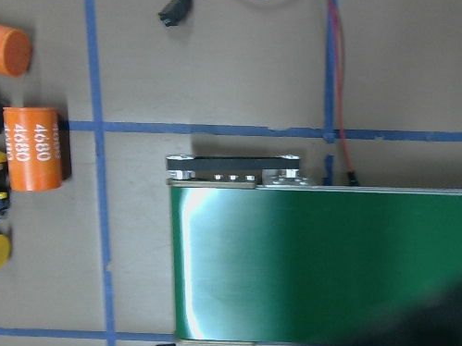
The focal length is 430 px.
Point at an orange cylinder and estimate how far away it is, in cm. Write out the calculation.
Position in the image: (31, 130)
Endpoints: (29, 107), (36, 190)
Apparent size = sqrt((36 - 29)**2 + (190 - 107)**2) = 83 px
True size ~ 7.9 cm
Depth = focal length * true size / apparent size = 430 * 7.9 / 83 = 40.9 cm
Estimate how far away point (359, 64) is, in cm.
43.1
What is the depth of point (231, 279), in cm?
40.1
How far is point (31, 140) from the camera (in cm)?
40.6
